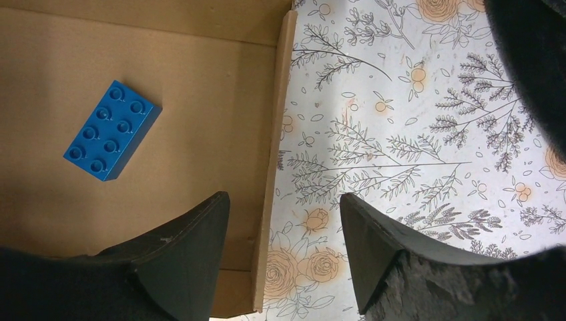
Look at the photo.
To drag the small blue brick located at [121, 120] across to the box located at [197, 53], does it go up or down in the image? up
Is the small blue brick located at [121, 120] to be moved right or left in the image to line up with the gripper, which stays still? right
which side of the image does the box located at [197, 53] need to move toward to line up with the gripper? right
